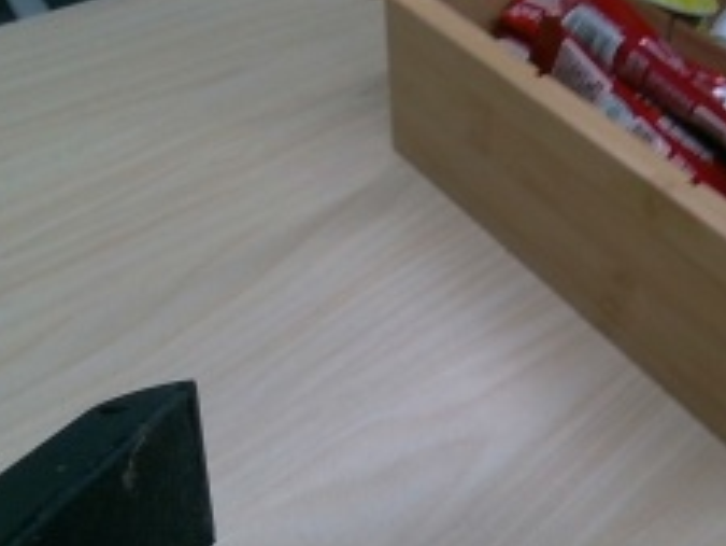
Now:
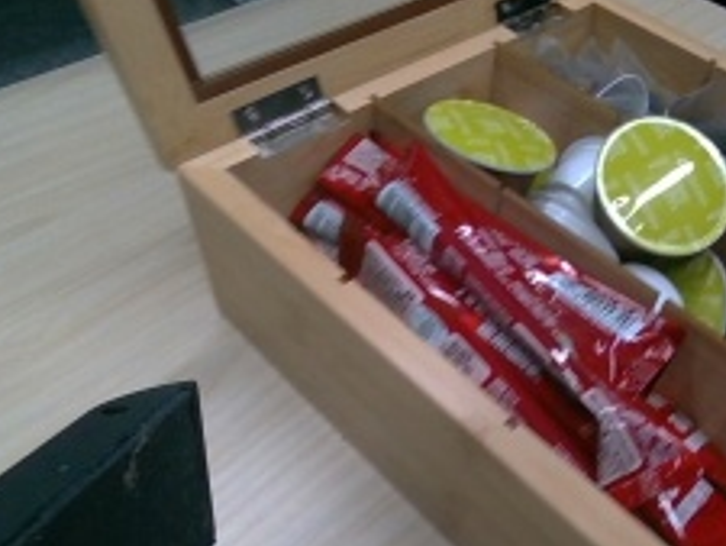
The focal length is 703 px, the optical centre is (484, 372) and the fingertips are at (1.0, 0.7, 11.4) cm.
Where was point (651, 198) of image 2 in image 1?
out of view
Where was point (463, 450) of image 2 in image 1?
[644, 212]
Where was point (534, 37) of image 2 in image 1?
out of view
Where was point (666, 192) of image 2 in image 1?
out of view
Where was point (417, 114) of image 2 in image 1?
out of view
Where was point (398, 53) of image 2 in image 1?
out of view
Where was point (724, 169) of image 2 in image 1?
out of view
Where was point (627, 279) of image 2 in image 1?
out of view
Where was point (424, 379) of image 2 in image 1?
[613, 147]
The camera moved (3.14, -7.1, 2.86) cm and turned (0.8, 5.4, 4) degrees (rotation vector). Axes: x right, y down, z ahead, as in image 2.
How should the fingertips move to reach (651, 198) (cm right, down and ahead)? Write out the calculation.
Match in image 1: out of view, so can't triangulate
Estimated depth ≈ 24.7 cm
Right of the camera = (x − centre x) × depth / focal length = (651 − 484) × 24.7 / 703 = 5.9 cm
Down from the camera = (y − centre y) × depth / focal length = (198 − 372) × 24.7 / 703 = -6.1 cm
Offset = (right, down, depth) − fingertips = (5.9, -6.1, 24.7) − (1.0, 0.7, 11.4) = (4.9, -6.8, 13.3) cm
Between the fingers? no
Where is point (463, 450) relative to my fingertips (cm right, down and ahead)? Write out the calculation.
Match in image 1: (644, 212)
Lens distortion: small
Corrected for the turn = (644, 212) rotated by (-0.8, -5.4, -4) degrees = (564, 216)
Parallax in y = 216 − 450 = -234 px
Pixels from centre = 216 − 372 = -156 px
Depth = (focal length × move down − pixels from centre × move ahead) / parallax = (703 × (-7.1) − (-156) × 2.86) / (-234) = (-4991.3 − (-446.16)) / (-234) = -4545.14 / (-234) = 19.4 cm
Right of the camera = (x − centre x) × depth / focal length = (463 − 484) × 19.4 / 703 = -0.6 cm
Down from the camera = (y − centre y) × depth / focal length = (450 − 372) × 19.4 / 703 = 2.2 cm
Offset = (right, down, depth) − fingertips = (-0.6, 2.2, 19.4) − (1.0, 0.7, 11.4) = (-1.6, 1.5, 8.0) cm
Between the fingers? no
